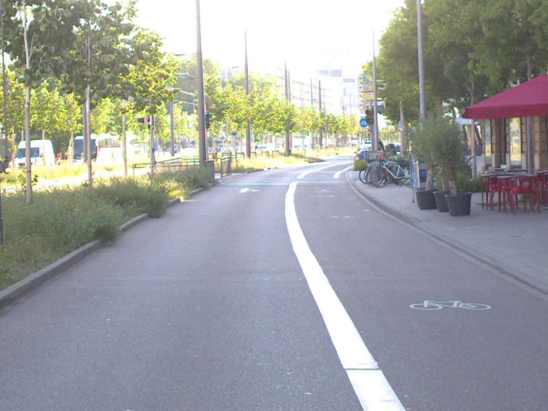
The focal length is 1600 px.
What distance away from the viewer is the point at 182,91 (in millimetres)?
56986

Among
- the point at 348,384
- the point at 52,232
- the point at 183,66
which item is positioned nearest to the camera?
the point at 348,384

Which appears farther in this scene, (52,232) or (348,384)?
(52,232)

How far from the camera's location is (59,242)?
2290cm

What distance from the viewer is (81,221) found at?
23.0 meters

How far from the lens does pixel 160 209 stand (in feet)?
116

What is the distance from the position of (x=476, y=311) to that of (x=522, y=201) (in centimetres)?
1878

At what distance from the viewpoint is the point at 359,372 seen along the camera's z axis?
11596 millimetres

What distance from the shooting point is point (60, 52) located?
26.3 meters

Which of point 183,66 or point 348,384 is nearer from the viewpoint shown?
point 348,384

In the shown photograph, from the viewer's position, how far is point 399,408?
10081 mm

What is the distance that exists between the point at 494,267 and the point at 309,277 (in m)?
3.05

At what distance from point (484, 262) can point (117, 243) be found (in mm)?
6094

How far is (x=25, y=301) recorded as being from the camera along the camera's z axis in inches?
629

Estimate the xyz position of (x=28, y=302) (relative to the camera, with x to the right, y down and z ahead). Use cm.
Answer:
(-245, 96, 1604)

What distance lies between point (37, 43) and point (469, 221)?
999cm

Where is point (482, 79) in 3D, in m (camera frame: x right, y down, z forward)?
(5.84, -3.51, 44.93)

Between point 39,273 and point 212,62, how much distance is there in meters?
51.4

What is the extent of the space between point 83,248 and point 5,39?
371 cm

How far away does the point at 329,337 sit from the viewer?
1375 centimetres

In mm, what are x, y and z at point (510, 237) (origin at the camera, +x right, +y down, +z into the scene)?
(3994, 538, 27083)

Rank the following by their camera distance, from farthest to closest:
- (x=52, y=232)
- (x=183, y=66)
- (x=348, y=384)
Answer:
(x=183, y=66), (x=52, y=232), (x=348, y=384)

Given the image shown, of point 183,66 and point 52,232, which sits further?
point 183,66
